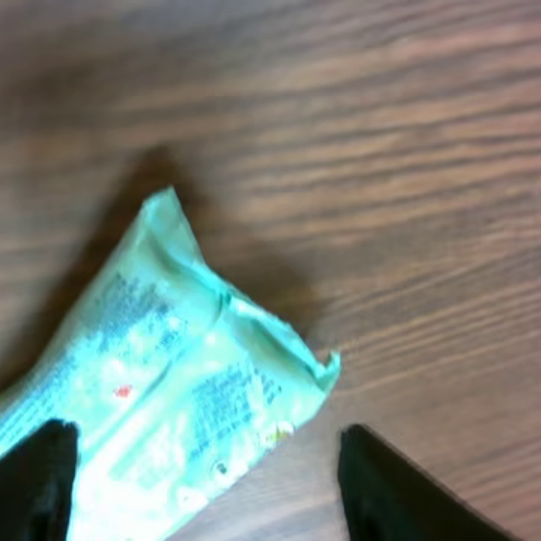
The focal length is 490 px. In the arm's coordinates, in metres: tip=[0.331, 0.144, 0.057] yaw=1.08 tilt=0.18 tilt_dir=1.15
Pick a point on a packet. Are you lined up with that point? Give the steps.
Packet: at (182, 376)
Spot straight below the gripper: (186, 344)
Gap right in the image: about -0.001 m
Gap up in the image: about -0.011 m
Image right, in the arm's axes = (cos(yaw), sin(yaw)) = (cos(1.08), sin(1.08)) = (0.471, 0.882)
Image up, in the arm's axes = (-sin(yaw), cos(yaw)) = (-0.882, 0.471)
Move = gap right * image right + gap up * image up = -0.001 * (0.471, 0.882) + (-0.011) * (-0.882, 0.471) = (0.009, -0.006) m
Goal = tip + move = (0.331, 0.144) + (0.009, -0.006) = (0.340, 0.138) m
Length of the move = sqrt(0.009^2 + (-0.006)^2) = 0.011 m
Lined up (within 0.02 m)? 0.011 < 0.02, so yes
